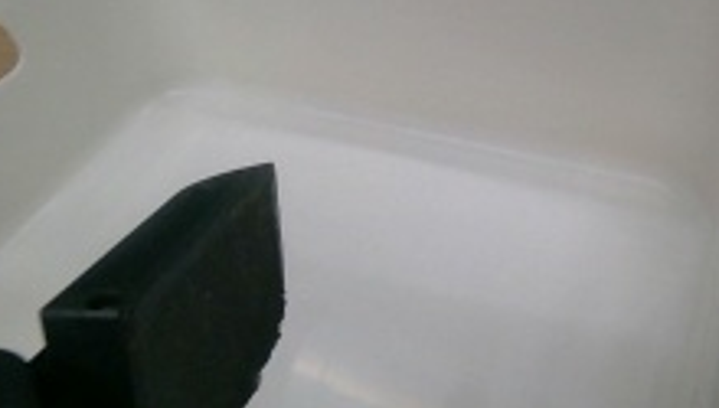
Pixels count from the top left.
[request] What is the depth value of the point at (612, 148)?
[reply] Looks like 25.5 cm.
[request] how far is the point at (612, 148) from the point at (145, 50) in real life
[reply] About 20.9 cm.
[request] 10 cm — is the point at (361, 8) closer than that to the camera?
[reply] No
